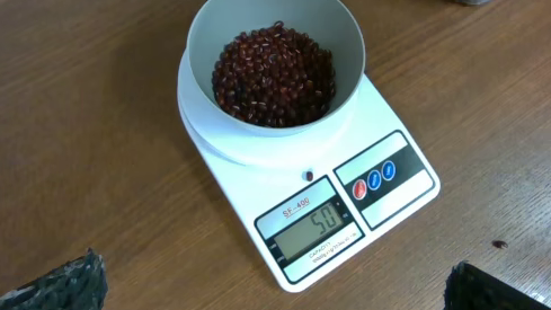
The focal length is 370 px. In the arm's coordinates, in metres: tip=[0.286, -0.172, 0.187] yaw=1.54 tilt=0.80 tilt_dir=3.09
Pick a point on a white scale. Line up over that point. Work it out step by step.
White scale: at (312, 220)
Where the gripper would land: (272, 282)
Gap right in the image ≈ 0.030 m
Gap up in the image ≈ 0.045 m
Image right, in the arm's axes = (cos(yaw), sin(yaw)) = (cos(1.54), sin(1.54)) = (0.031, 1.000)
Image up, in the arm's axes = (-sin(yaw), cos(yaw)) = (-1.000, 0.031)
Move = gap right * image right + gap up * image up = 0.030 * (0.031, 1.000) + 0.045 * (-1.000, 0.031) = (-0.044, 0.031) m
Goal = tip + move = (0.286, -0.172) + (-0.044, 0.031) = (0.242, -0.141) m
Length of the move = sqrt((-0.044)^2 + 0.031^2) = 0.054 m
Lined up before the move (within 0.02 m)? 0.054 >= 0.02, so no
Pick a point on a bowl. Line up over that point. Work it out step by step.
Bowl: at (260, 0)
Where the gripper would land: (272, 282)
Gap right in the image ≈ -0.014 m
Gap up in the image ≈ 0.200 m
Image right, in the arm's axes = (cos(yaw), sin(yaw)) = (cos(1.54), sin(1.54)) = (0.031, 1.000)
Image up, in the arm's axes = (-sin(yaw), cos(yaw)) = (-1.000, 0.031)
Move = gap right * image right + gap up * image up = -0.014 * (0.031, 1.000) + 0.200 * (-1.000, 0.031) = (-0.200, -0.008) m
Goal = tip + move = (0.286, -0.172) + (-0.200, -0.008) = (0.086, -0.180) m
Length of the move = sqrt((-0.200)^2 + (-0.008)^2) = 0.200 m
Lined up before the move (within 0.02 m)? 0.200 >= 0.02, so no
